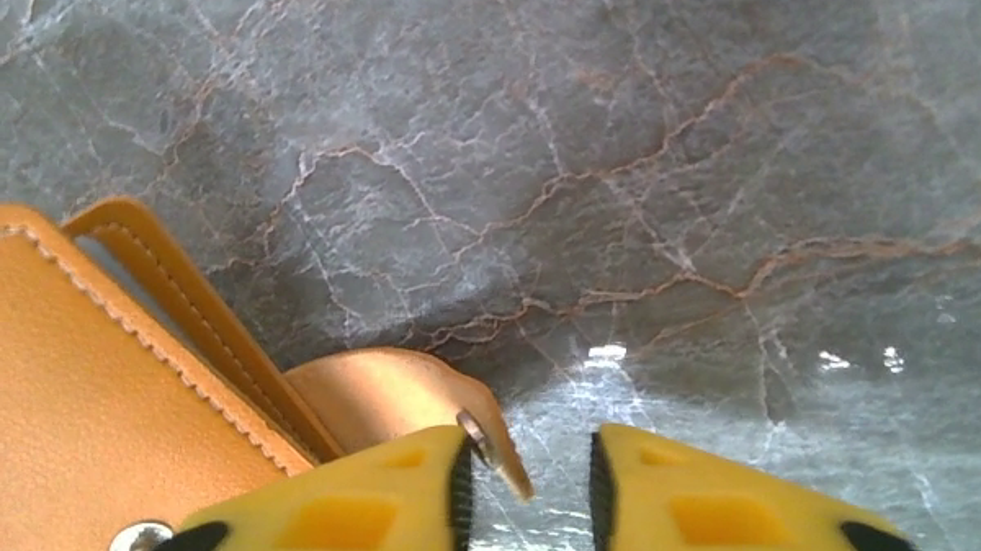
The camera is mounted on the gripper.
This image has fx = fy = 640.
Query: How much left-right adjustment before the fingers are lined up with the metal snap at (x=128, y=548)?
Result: Estimate: 5.7 centimetres left.
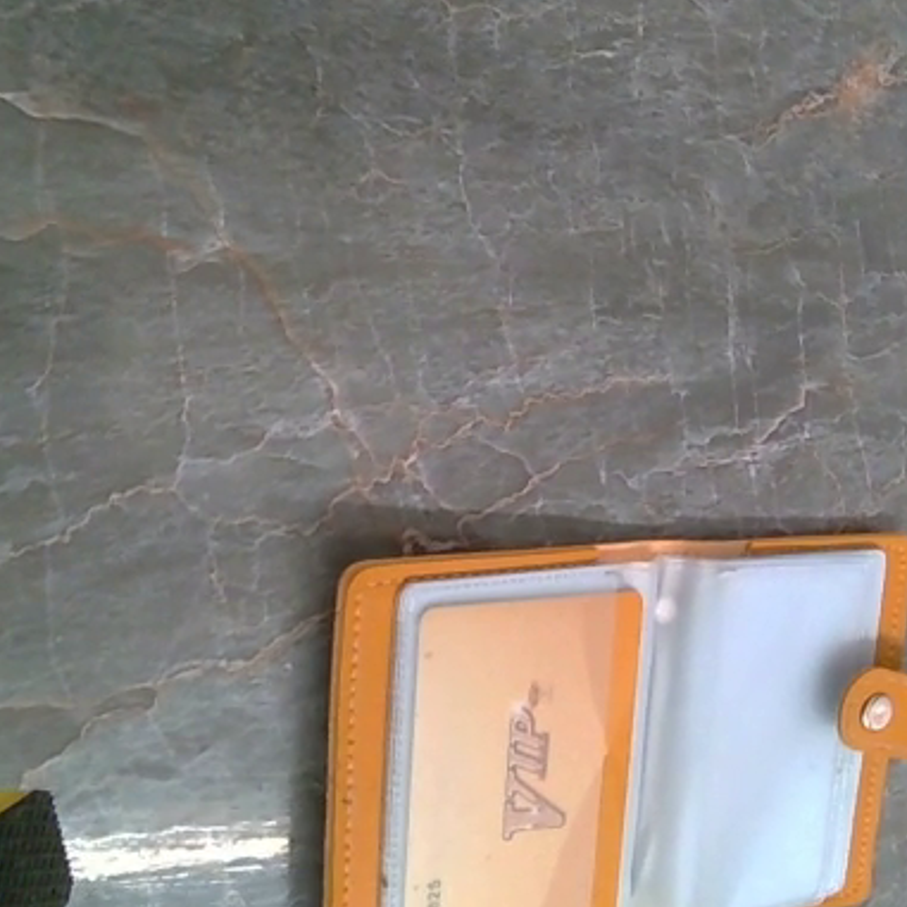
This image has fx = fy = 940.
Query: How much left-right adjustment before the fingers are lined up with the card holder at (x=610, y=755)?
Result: Estimate: 2.0 centimetres right.
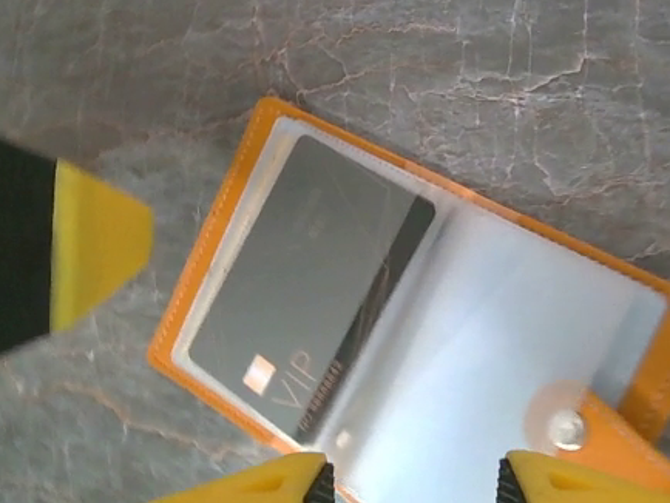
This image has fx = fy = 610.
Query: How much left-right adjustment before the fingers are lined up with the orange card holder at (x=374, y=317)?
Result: Estimate: 1.2 centimetres left.
